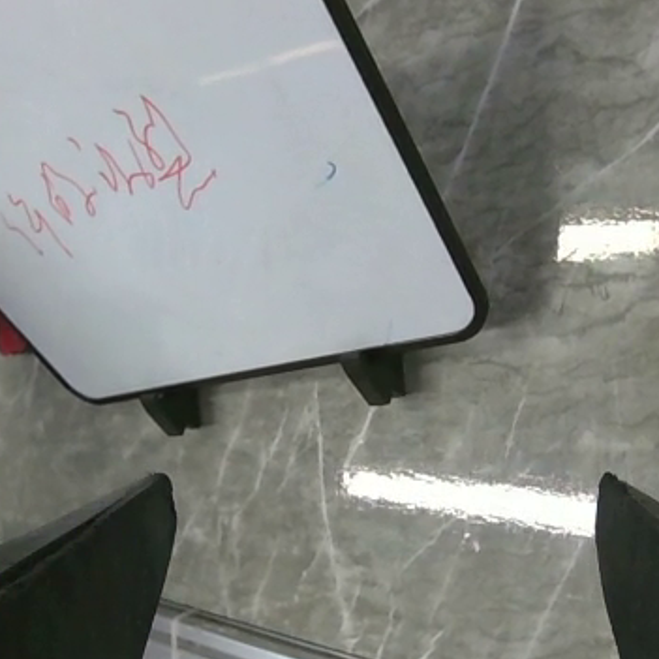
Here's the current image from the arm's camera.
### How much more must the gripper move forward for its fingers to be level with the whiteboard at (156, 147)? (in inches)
7.7

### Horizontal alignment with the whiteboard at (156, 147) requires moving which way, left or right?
left

